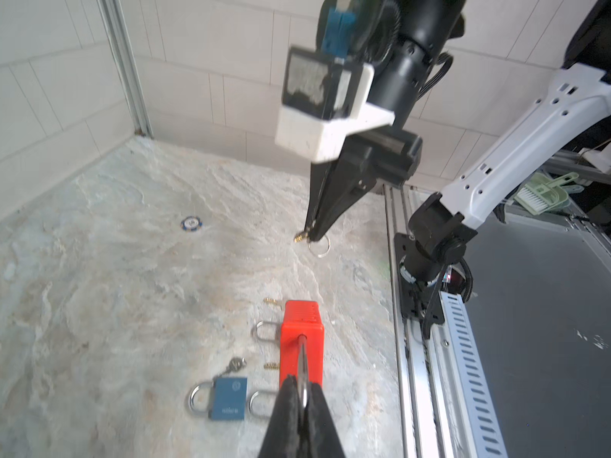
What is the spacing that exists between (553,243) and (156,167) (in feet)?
3.262

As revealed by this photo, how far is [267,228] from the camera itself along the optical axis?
54.2 centimetres

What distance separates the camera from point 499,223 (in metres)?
0.685

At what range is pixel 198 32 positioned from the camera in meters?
0.610

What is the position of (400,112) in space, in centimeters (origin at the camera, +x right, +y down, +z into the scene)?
(7.3, -8.4, 20.7)

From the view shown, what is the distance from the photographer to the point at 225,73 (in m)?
0.653

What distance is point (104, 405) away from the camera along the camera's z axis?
285mm

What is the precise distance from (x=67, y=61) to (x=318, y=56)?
2.313 ft

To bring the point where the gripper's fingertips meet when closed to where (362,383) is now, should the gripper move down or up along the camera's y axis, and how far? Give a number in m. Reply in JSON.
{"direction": "down", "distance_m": 0.149}

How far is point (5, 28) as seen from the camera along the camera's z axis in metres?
0.430

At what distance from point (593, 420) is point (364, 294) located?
35.0cm

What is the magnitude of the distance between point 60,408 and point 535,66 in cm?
94.9

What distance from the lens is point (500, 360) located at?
0.412 metres

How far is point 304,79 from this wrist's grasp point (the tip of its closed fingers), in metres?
0.127

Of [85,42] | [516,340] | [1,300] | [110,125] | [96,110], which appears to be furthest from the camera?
[110,125]

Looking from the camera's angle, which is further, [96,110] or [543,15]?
[96,110]

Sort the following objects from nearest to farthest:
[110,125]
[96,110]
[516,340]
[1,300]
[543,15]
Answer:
[1,300] < [516,340] < [543,15] < [96,110] < [110,125]

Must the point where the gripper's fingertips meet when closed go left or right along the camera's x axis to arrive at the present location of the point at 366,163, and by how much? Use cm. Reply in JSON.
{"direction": "right", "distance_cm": 5.0}

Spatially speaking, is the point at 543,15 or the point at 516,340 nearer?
the point at 516,340

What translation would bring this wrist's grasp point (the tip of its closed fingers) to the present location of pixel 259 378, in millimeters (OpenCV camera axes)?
(-58, 134, 245)

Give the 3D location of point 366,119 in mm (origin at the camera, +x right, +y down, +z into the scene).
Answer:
(39, -67, 174)

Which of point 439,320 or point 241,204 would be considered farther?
point 241,204

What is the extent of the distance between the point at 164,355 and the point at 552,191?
1.025 meters

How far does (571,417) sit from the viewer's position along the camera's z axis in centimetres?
36.7

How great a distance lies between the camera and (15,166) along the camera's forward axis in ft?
1.549

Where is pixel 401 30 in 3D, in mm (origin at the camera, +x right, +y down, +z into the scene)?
(67, -131, 192)

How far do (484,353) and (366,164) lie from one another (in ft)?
1.312
